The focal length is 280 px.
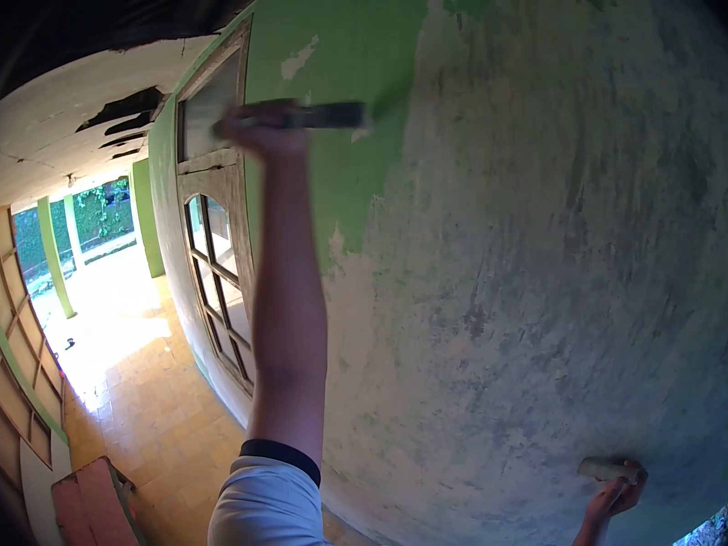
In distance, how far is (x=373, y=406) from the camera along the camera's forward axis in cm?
51.1

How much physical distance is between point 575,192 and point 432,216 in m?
0.16

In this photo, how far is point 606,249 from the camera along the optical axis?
0.19 m

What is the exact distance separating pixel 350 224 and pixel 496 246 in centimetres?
20.5

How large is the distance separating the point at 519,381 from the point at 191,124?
4.187ft

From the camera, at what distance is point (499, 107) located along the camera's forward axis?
0.708 ft

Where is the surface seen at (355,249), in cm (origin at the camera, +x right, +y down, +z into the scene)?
(-1.3, -3.4, 40.4)

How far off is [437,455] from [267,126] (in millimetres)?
596

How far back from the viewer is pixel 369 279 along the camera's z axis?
404 mm

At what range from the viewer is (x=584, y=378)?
0.23 meters

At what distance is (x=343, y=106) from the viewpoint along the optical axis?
1.023 feet

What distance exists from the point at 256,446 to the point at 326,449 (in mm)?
707

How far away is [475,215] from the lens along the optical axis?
0.27m

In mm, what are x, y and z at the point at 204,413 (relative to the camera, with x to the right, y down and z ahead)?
(-1426, 1203, 1937)

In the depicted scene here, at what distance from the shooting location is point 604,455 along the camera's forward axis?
0.686 feet

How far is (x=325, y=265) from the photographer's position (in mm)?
460

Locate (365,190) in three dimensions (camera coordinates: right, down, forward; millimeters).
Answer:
(1, -109, 359)
